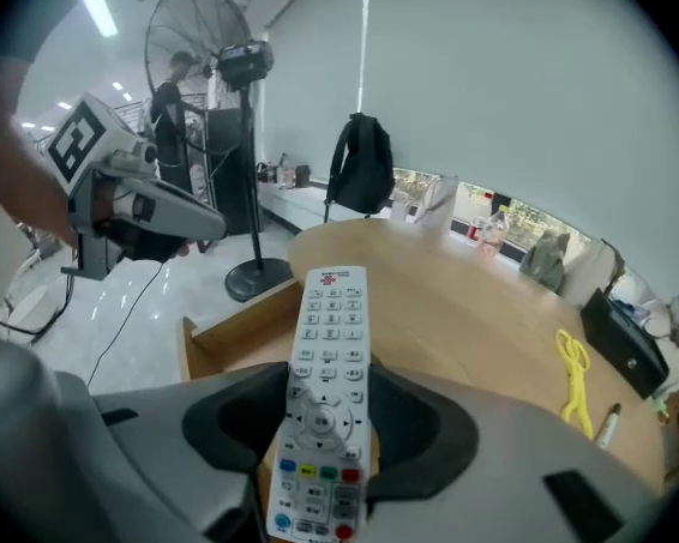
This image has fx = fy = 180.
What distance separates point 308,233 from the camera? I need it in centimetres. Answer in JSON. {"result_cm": 43.1}
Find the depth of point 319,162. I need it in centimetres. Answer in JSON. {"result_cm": 137.4}
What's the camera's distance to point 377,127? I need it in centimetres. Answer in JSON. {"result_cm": 68.5}
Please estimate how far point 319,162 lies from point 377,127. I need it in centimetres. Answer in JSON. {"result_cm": 80.8}
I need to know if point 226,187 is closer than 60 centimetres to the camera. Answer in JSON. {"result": false}
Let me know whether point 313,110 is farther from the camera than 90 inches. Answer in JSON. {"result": false}
